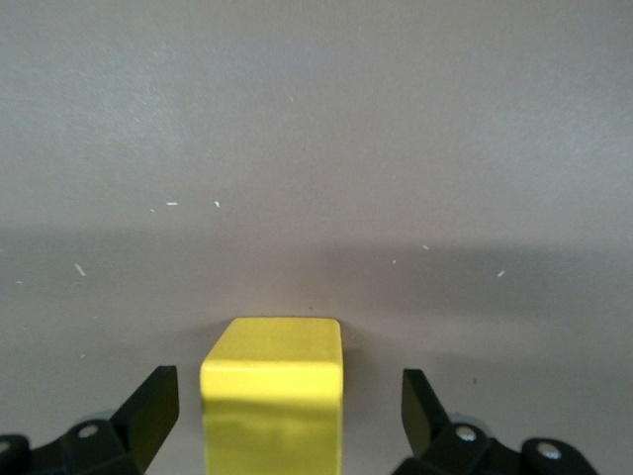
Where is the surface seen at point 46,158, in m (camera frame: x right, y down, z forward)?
(-0.121, -0.036, 0.168)

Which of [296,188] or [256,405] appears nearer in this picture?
[256,405]

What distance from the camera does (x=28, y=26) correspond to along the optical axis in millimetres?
161

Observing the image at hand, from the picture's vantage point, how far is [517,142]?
0.163 meters

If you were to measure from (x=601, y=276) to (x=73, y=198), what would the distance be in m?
0.239

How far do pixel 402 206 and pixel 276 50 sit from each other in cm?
8.5

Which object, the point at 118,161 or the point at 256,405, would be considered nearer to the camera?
the point at 256,405

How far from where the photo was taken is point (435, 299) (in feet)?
0.568

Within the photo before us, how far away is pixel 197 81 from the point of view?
0.162 metres

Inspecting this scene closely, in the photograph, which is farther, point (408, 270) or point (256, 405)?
point (408, 270)

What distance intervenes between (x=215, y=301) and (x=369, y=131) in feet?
0.337

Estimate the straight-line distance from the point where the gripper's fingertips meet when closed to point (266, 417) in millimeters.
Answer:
34

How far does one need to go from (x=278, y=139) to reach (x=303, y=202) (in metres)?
0.029

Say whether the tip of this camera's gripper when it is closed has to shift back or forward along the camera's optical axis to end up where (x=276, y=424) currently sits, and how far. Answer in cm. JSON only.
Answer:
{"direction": "back", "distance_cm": 3.3}

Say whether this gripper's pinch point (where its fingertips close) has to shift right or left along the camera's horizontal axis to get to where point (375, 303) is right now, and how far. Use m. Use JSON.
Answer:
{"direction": "right", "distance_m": 0.036}

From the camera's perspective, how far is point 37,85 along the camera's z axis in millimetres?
164

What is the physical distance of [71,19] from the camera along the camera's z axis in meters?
0.160

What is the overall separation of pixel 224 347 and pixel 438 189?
0.110m

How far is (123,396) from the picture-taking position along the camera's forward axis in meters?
0.184

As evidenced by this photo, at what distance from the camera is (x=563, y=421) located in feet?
0.590

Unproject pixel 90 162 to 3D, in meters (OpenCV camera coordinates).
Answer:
(-0.101, -0.034, 0.168)

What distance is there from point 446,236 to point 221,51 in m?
0.125

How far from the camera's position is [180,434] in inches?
7.32

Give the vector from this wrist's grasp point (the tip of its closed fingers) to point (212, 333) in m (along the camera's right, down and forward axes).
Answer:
(-0.039, -0.015, 0.014)

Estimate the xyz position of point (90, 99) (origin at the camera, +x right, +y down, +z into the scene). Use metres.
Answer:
(-0.099, -0.060, 0.164)
